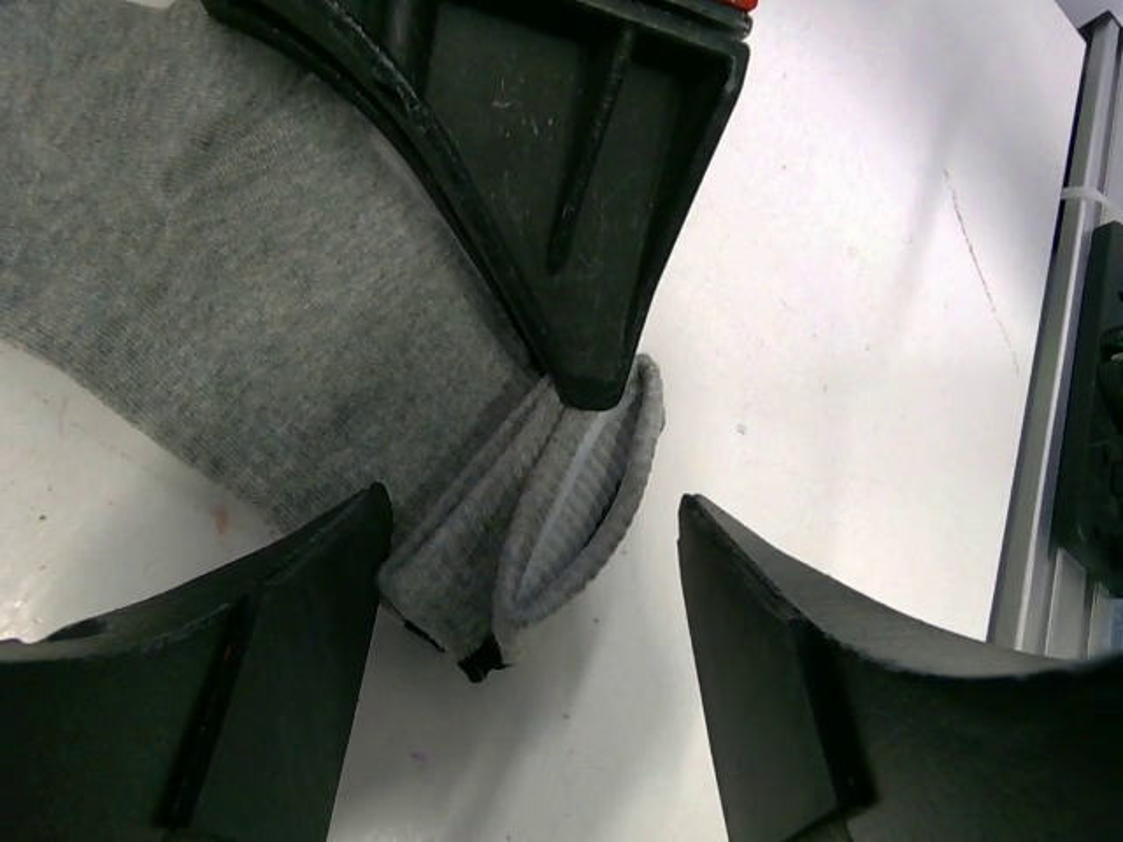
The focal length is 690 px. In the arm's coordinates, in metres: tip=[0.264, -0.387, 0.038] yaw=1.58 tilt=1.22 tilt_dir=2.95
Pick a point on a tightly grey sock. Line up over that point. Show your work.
Tightly grey sock: pixel (223, 255)
Spot straight below the gripper: (504, 516)
Error right in the picture ~ -0.068 m
Error up in the picture ~ 0.054 m
Picture right, in the arm's axes = (cos(yaw), sin(yaw)) = (cos(1.58), sin(1.58)) = (-0.009, 1.000)
Picture up, in the arm's axes = (-sin(yaw), cos(yaw)) = (-1.000, -0.009)
Move = error right * picture right + error up * picture up = -0.068 * (-0.009, 1.000) + 0.054 * (-1.000, -0.009) = (-0.053, -0.068) m
Target = tip + move = (0.264, -0.387) + (-0.053, -0.068) = (0.211, -0.455) m
Length of the move = sqrt((-0.053)**2 + (-0.068)**2) = 0.086 m
Lined up before moving (within 0.02 m)? 0.086 >= 0.02, so no
